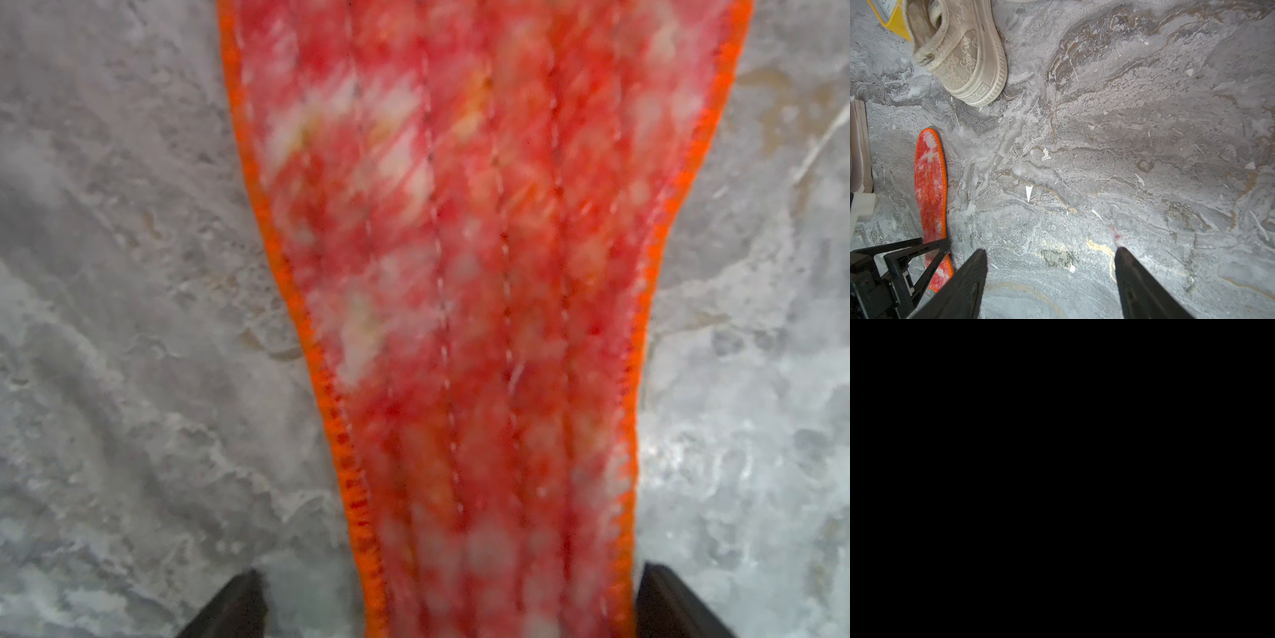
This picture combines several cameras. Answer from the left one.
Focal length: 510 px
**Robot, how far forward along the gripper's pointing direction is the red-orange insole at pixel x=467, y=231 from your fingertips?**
1.1 centimeters

